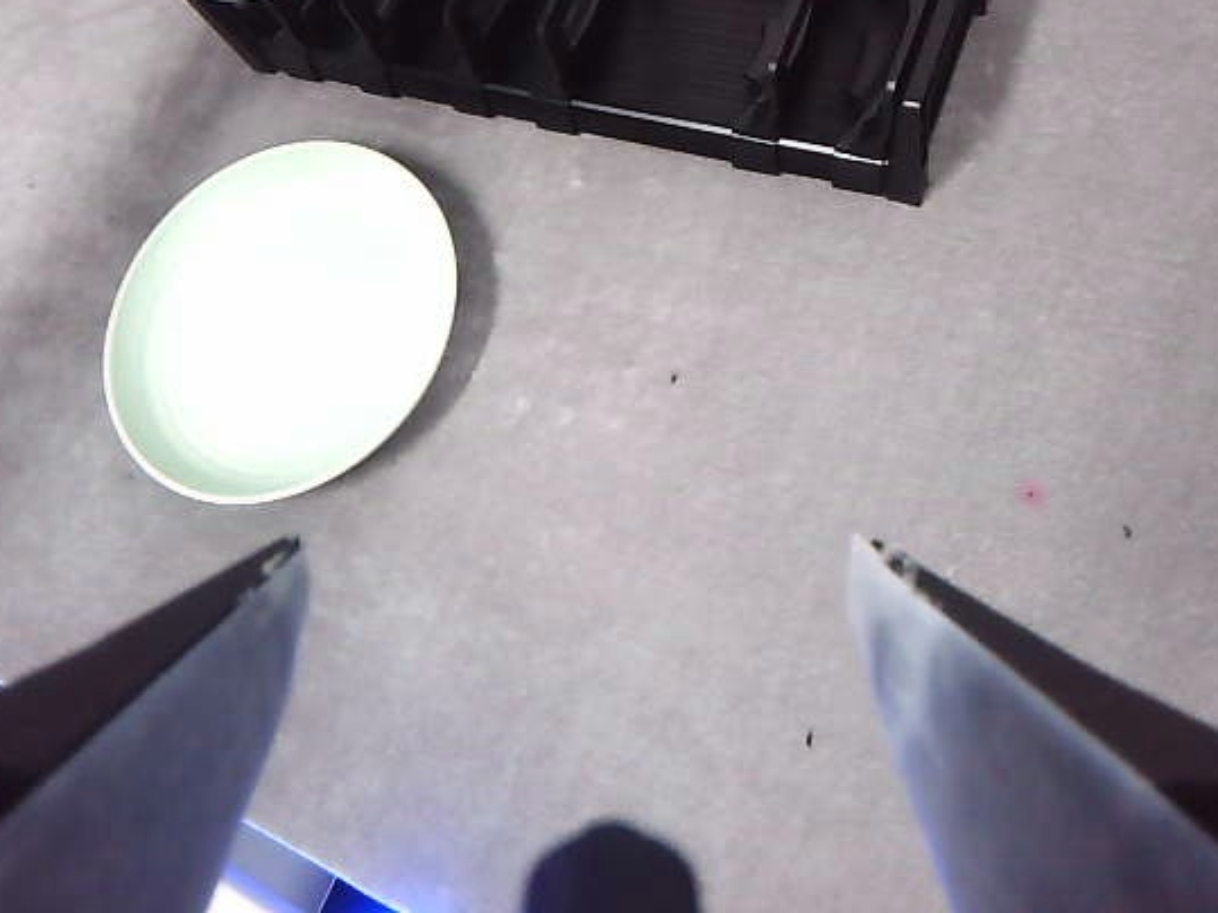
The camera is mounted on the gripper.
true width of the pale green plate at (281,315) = 201 mm
